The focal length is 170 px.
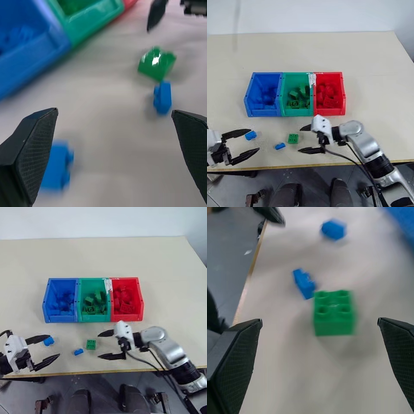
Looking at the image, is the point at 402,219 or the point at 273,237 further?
the point at 273,237

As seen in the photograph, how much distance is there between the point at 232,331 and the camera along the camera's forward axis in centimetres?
7.4

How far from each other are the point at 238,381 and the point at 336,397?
6.9 cm

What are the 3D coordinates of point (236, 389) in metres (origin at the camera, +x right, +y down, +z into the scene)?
(-0.029, 0.031, 0.066)

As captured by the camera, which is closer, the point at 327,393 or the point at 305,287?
the point at 327,393

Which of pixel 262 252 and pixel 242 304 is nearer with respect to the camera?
pixel 242 304

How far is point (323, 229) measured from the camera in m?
0.24

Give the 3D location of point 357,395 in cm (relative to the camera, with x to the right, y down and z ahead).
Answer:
(3.0, 5.5, 10.9)

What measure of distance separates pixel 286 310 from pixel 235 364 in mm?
105

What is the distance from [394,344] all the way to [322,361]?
0.06 metres

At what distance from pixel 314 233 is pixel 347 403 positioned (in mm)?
242

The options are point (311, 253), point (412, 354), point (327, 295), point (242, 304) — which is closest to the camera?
point (412, 354)

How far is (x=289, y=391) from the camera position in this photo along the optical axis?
0.12 meters

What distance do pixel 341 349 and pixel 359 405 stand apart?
0.134 ft

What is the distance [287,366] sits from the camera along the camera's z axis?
13.0 centimetres

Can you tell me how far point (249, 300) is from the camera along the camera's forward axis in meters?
0.18

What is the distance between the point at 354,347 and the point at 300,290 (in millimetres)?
79

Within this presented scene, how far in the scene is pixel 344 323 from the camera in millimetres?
130

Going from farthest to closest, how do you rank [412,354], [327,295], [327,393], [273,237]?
[273,237]
[327,295]
[327,393]
[412,354]

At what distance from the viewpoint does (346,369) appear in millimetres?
122

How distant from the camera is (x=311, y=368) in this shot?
0.414 ft

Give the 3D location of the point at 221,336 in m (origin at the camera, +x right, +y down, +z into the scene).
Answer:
(-0.037, 0.011, 0.071)

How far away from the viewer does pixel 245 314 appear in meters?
0.17
